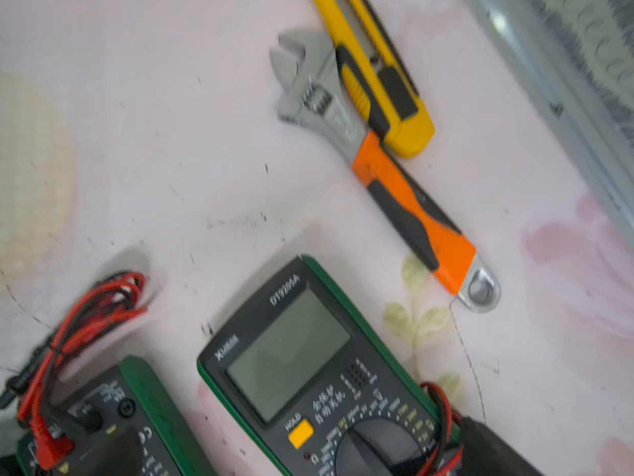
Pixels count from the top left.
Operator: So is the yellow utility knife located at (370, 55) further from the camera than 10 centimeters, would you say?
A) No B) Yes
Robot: B) Yes
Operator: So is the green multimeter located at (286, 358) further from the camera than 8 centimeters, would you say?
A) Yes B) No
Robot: A) Yes
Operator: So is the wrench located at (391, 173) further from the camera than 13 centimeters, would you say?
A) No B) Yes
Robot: B) Yes
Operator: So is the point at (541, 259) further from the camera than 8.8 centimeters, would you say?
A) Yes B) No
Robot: A) Yes
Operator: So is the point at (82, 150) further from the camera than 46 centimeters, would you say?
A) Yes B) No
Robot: B) No
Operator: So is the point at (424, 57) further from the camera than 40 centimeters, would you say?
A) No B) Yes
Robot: A) No
